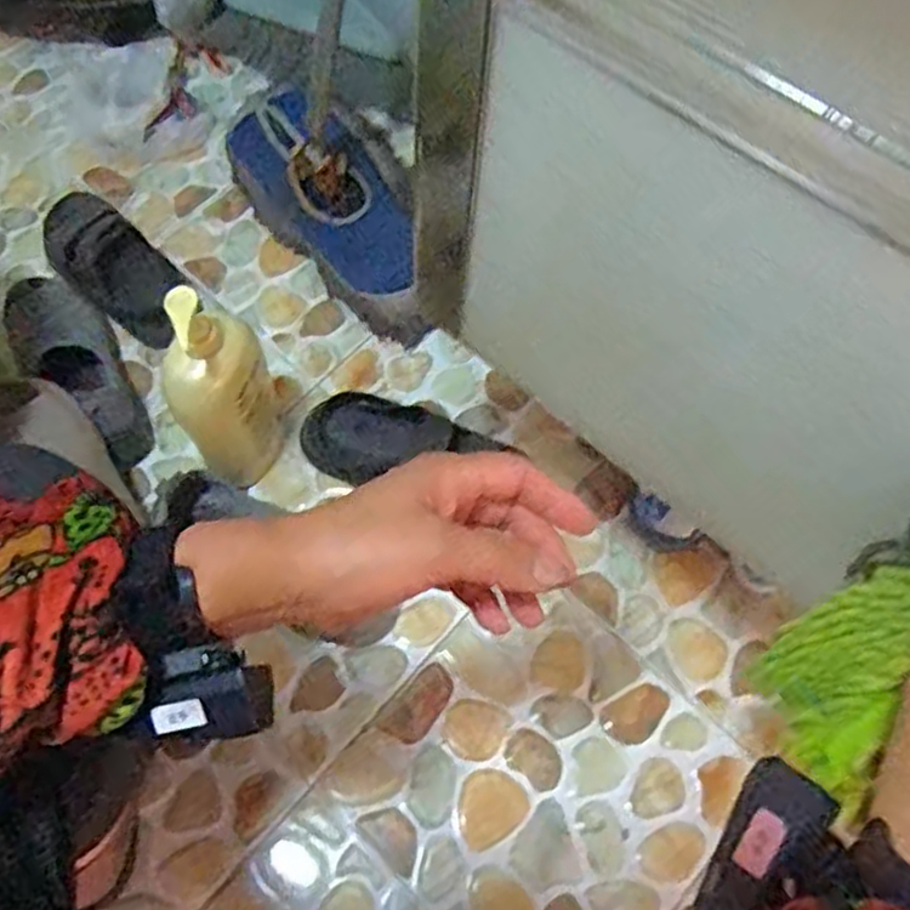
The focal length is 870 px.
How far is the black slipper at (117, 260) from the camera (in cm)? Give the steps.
Edges: (43, 218), (173, 333)
Physical size parallel to the image plane ~ 21.4 cm
Size in pixels = sqrt((173 - 43)**2 + (333 - 218)**2) = 174 px
Distance = focal length * physical size / size in pixels = 870 * 21.4 / 174 = 107.0 cm
